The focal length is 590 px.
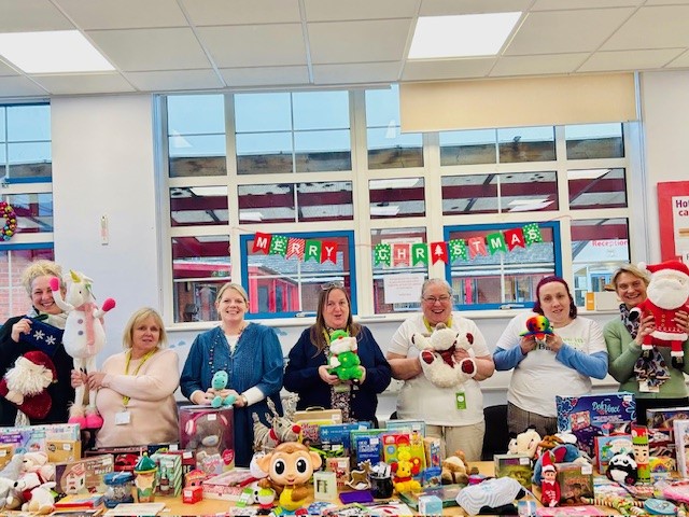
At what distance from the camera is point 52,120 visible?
4.47 m

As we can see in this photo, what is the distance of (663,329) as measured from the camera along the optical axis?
117 inches

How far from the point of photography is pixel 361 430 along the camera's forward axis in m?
2.40

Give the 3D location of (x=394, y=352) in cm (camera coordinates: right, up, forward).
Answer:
(28, -53, 335)

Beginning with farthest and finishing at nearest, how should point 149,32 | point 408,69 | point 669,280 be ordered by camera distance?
1. point 408,69
2. point 149,32
3. point 669,280

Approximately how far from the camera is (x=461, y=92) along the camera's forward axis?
4539 mm

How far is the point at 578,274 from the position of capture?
477 cm

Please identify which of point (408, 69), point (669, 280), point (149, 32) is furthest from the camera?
point (408, 69)

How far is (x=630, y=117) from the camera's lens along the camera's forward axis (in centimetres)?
458

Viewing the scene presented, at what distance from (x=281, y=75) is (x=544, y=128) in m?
2.18

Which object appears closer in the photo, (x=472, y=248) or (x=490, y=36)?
(x=490, y=36)

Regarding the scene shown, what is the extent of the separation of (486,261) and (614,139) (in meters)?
1.47

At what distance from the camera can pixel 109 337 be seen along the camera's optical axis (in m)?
4.40

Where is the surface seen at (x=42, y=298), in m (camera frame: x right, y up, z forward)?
(-1.65, -0.22, 3.23)

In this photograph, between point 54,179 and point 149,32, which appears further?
point 54,179

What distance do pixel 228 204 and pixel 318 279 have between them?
0.95m

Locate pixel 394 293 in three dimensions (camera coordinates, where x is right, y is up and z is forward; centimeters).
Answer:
(40, -28, 468)

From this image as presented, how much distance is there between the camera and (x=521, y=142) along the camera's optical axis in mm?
4824

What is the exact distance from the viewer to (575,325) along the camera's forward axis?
3.18 meters

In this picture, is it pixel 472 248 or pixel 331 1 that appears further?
pixel 472 248

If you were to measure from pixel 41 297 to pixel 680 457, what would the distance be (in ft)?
10.5

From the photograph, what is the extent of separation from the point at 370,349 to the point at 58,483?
1584 mm

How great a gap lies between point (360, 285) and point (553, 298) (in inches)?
73.1
